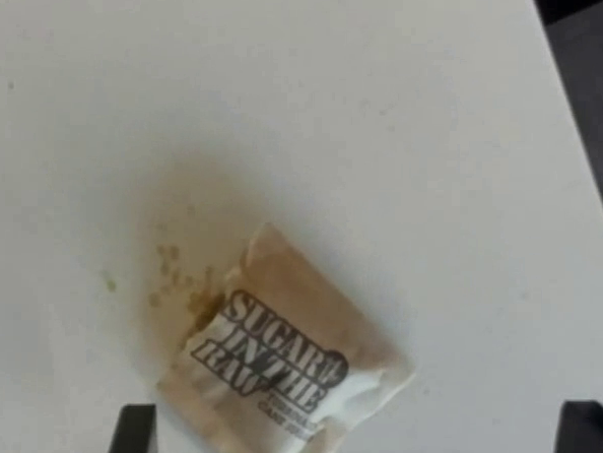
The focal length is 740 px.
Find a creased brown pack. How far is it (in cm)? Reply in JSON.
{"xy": [281, 372], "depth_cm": 17.3}
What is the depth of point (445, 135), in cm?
17.7
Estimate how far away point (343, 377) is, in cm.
17.8
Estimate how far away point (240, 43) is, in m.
0.17
